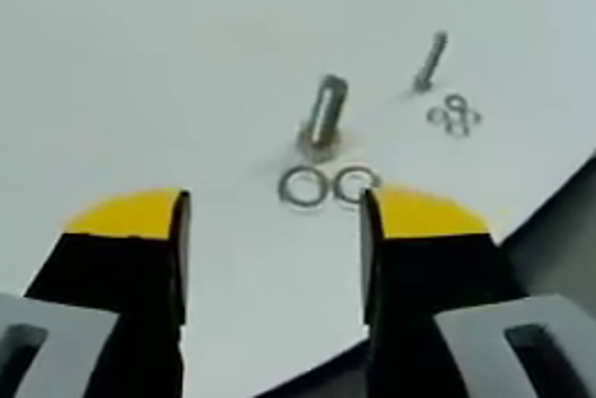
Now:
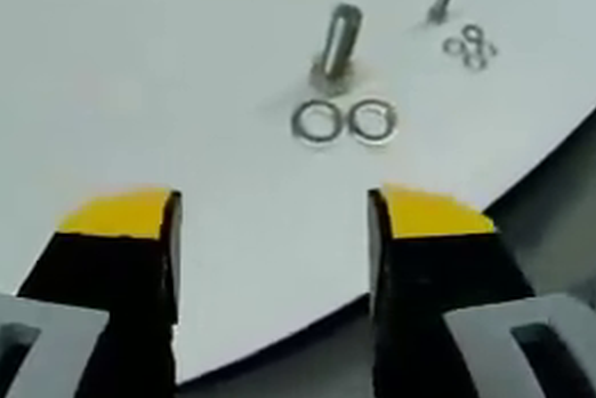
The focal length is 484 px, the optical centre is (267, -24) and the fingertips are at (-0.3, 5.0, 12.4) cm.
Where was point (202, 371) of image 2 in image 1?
out of view
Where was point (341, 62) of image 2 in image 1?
[328, 131]
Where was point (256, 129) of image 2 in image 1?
[244, 191]
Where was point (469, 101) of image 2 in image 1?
[452, 167]
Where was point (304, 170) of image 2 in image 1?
[291, 233]
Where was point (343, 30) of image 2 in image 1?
[330, 100]
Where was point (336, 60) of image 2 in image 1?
[323, 129]
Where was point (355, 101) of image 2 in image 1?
[340, 168]
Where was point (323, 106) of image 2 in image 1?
[309, 172]
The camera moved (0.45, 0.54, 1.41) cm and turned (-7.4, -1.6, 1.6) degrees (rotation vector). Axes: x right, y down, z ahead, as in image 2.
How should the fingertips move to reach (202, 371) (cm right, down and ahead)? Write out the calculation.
Same point in image 1: out of view, so can't triangulate
Estimated depth ~ 18.5 cm
Right of the camera ~ -3.4 cm
Down from the camera ~ 20.2 cm
Offset = (right, down, depth) - fingertips = (-3.4, 20.2, 18.5) - (-0.3, 5.0, 12.4) = (-3.1, 15.2, 6.1) cm
If I closed now, would that point be between the fingertips? no
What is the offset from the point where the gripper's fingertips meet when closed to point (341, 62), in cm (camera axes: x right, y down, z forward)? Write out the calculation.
Same point in image 1: (328, 131)
Lens distortion: small
Corrected for the turn = (328, 131) rotated by (7.4, 1.6, -1.6) degrees = (343, 63)
Disparity in x = 343 - 341 = 2 px, too small to triangulate
Estimated depth ~ 31.1 cm
Right of the camera = (x - centre x) * depth / focal length = (341 - 267) * 31.1 / 484 = 4.8 cm
Down from the camera = (y - centre y) * depth / focal length = (62 - (-24)) * 31.1 / 484 = 5.5 cm
Offset = (right, down, depth) - fingertips = (4.8, 5.5, 31.1) - (-0.3, 5.0, 12.4) = (5.1, 0.5, 18.7) cm
If I closed now, would that point be between the fingertips? no
